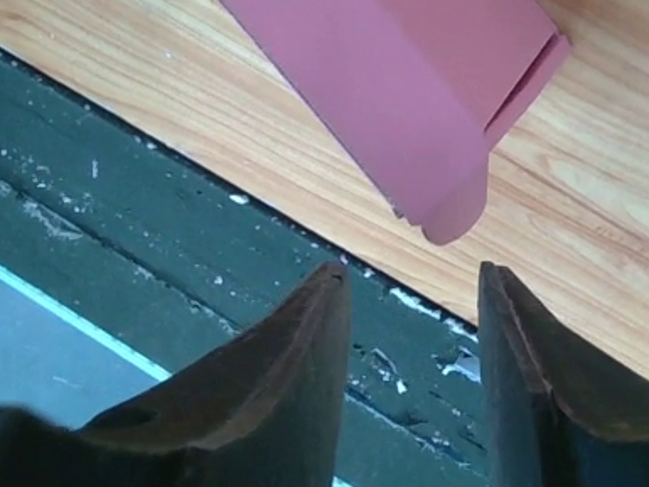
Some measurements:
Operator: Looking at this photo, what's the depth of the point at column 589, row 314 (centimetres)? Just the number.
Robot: 24.3
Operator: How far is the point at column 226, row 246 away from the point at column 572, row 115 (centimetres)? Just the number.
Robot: 15.5
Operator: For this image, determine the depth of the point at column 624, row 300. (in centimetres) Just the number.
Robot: 23.4
